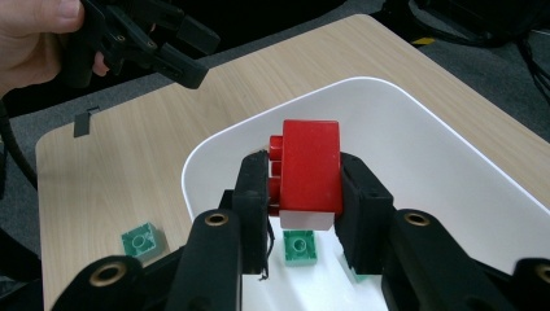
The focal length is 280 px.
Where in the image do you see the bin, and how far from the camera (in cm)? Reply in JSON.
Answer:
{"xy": [453, 169], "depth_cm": 20.4}

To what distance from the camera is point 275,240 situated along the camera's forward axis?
30.2 centimetres

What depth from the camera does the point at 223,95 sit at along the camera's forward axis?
1.429 feet

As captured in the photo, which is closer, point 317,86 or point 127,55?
point 127,55

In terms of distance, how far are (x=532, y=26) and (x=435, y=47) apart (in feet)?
1.39

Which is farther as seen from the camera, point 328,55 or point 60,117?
point 60,117

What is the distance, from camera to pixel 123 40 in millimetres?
206

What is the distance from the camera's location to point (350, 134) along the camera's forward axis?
10.86 inches

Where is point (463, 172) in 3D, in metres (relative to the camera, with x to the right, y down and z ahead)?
(0.133, 0.012, 0.197)

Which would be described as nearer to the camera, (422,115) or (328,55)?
(422,115)

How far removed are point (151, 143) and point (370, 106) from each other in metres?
0.30

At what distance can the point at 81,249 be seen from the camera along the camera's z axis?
314 millimetres

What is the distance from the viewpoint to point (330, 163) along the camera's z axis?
0.310 ft

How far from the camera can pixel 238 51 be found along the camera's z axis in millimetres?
982

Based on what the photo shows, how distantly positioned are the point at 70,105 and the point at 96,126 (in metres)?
1.19

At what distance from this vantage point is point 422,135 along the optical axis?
0.709 ft

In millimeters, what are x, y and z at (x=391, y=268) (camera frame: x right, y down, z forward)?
(30, 29, 72)

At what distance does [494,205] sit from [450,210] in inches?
1.54
